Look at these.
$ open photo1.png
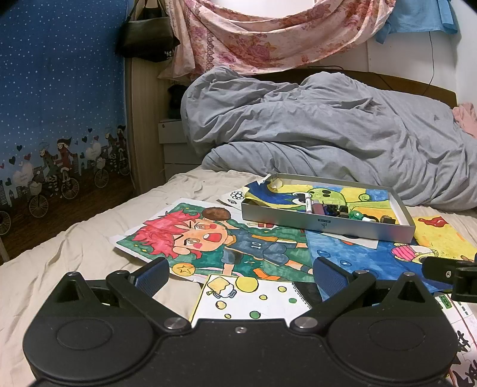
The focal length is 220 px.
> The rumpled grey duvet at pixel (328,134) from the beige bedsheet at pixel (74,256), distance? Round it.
around 28 inches
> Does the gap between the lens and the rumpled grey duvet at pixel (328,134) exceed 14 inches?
yep
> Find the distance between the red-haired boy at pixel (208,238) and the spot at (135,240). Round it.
around 5 inches
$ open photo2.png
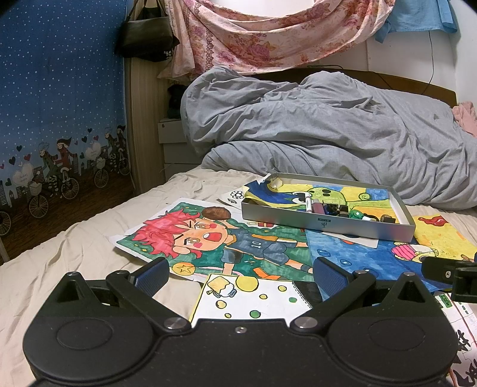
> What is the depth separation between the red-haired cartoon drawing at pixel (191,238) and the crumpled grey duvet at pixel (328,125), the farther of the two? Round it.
around 9 inches
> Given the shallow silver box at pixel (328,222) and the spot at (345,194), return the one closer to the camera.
the shallow silver box at pixel (328,222)
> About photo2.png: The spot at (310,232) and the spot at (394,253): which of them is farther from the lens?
the spot at (310,232)
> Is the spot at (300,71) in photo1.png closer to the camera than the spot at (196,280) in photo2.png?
nope
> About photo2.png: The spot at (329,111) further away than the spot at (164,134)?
nope
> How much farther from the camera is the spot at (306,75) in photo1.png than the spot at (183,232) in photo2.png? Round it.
28 inches
